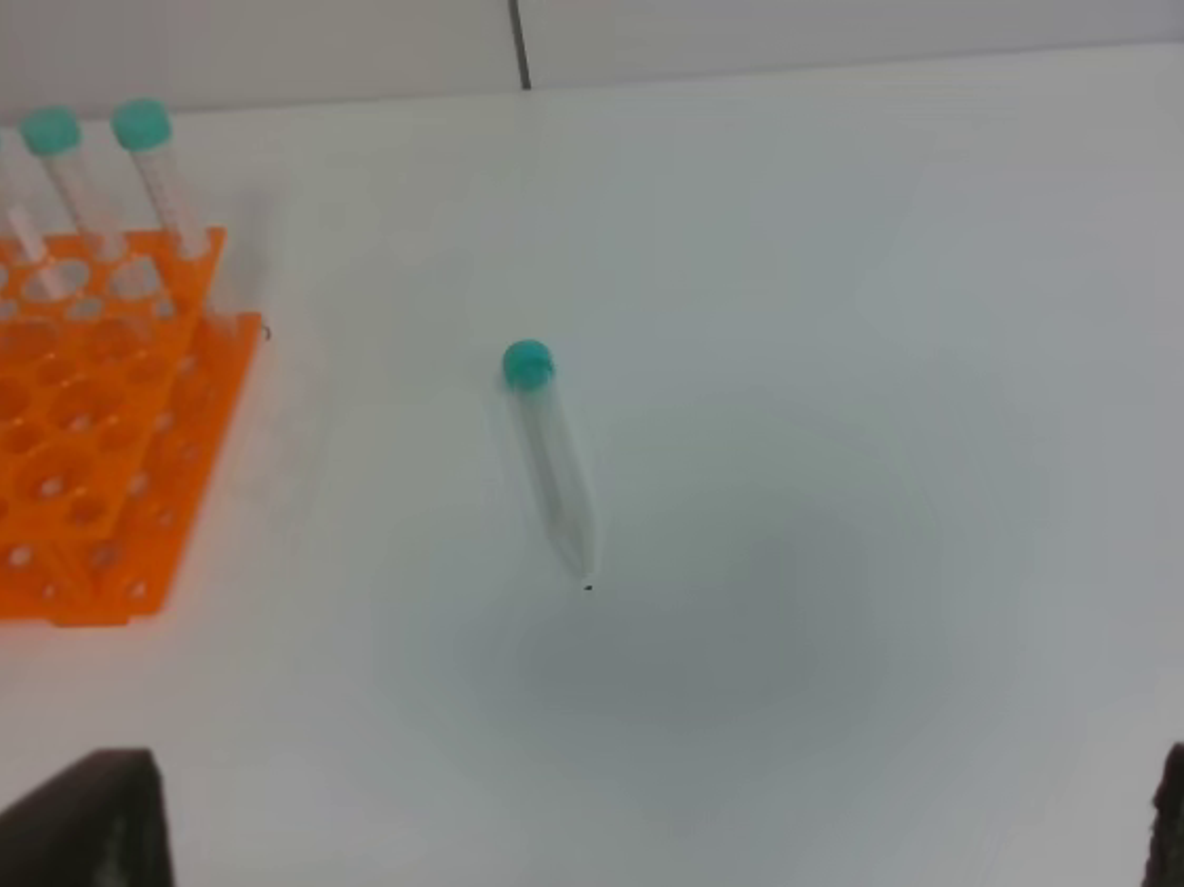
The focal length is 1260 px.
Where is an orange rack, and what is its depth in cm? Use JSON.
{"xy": [89, 401], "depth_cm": 48.6}
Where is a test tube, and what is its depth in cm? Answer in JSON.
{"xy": [51, 131], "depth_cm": 48.5}
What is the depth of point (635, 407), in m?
0.527
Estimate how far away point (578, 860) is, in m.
0.402
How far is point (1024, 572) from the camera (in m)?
0.457
